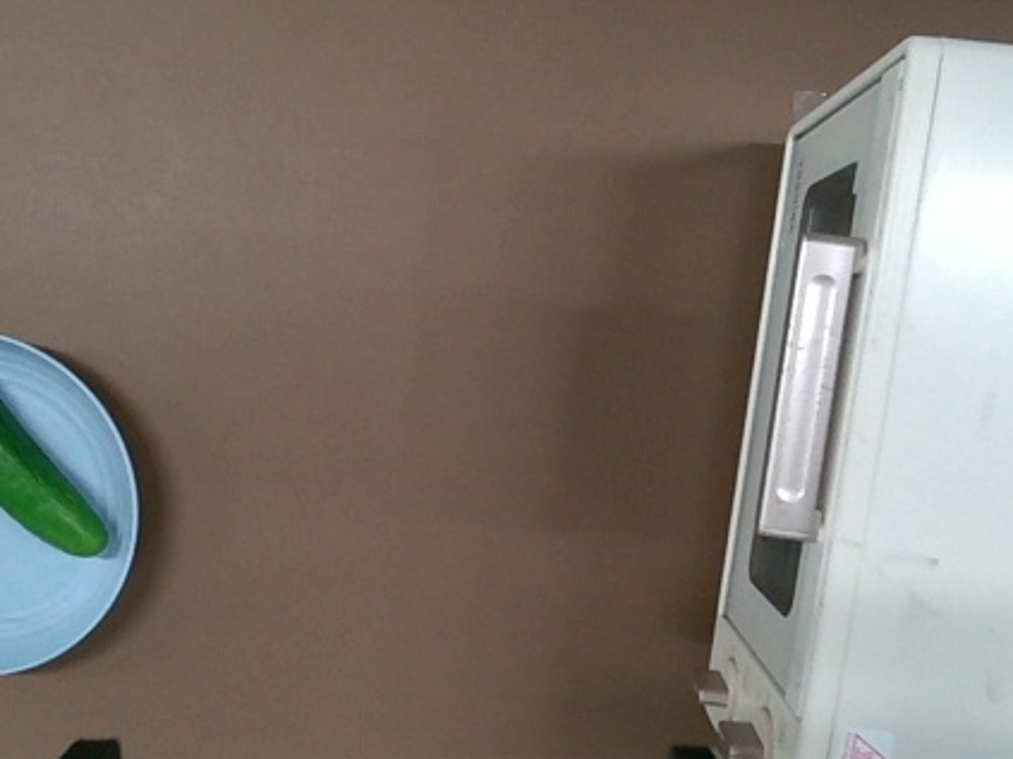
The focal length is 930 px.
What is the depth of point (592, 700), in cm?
61.2
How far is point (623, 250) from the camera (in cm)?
58.5
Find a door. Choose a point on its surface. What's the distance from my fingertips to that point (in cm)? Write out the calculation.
Where the fingertips would meet: at (412, 747), depth ≈ 15.5 cm
Door: at (765, 501), depth ≈ 41.5 cm
Forward = object depth − fingertip depth = 41.5 − 15.5 = 26.0 cm
Right of the fingertips ≈ 14.2 cm
Down from the fingertips ≈ -2.1 cm
Total distance = √(forward² + right² + down²) = √(26.0² + 14.2² + (-2.1)²) = 29.7 cm
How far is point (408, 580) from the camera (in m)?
0.61
